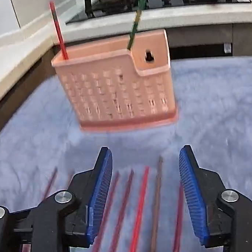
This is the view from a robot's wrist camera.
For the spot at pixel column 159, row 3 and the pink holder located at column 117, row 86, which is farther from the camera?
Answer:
The spot at pixel column 159, row 3 sits farther back.
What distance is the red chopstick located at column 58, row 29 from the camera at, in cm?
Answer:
36.9 cm.
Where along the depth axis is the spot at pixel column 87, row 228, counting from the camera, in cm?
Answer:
Roughly 7.1 cm from the viewpoint.
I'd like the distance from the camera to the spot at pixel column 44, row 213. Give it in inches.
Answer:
Estimated at 2.9 in.
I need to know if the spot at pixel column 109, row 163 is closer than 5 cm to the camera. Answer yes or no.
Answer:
no
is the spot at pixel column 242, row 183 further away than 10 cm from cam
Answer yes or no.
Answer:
yes
